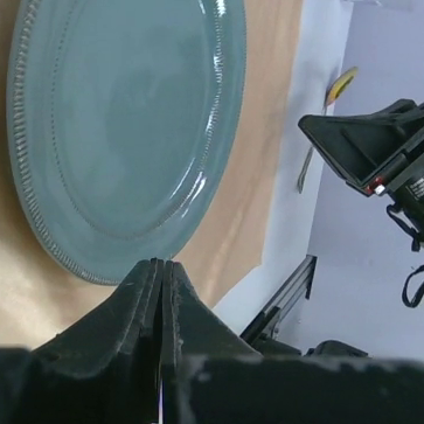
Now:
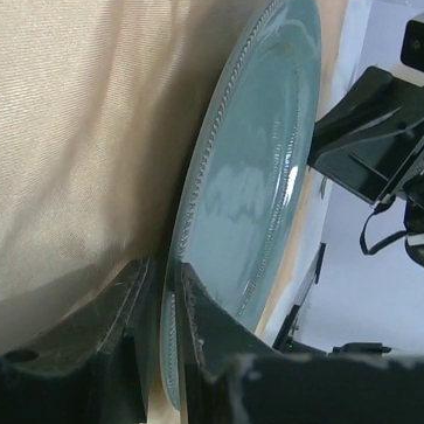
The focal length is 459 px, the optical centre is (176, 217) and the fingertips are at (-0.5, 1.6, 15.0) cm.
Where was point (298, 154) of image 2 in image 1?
[230, 94]
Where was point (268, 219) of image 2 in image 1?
[195, 145]
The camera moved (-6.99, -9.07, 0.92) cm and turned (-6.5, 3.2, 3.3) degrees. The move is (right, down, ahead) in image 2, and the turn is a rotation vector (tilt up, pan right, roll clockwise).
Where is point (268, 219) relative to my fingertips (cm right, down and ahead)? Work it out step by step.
Match in image 1: (195, 145)
Lens distortion: small
Corrected for the turn = (195, 145) rotated by (6.5, -3.2, -3.3) degrees = (164, 90)
Parallax in y = 90 - 219 = -129 px
Pixels from centre = 90 - 217 = -127 px
Depth = (focal length · move down - pixels from centre · move ahead) / parallax = (459 · (-9.07) - (-127) · 0.92) / (-129) = (-4163.13 - (-116.84)) / (-129) = -4046.29 / (-129) = 31.4 cm
Right of the camera = (x - centre x) · depth / focal length = (268 - 176) · 31.4 / 459 = 6.3 cm
Down from the camera = (y - centre y) · depth / focal length = (219 - 217) · 31.4 / 459 = 0.1 cm
From the fingertips = (right, down, depth) - fingertips = (6.3, 0.1, 31.4) - (-0.5, 1.6, 15.0) = (6.8, -1.5, 16.4) cm
Between the fingers? no
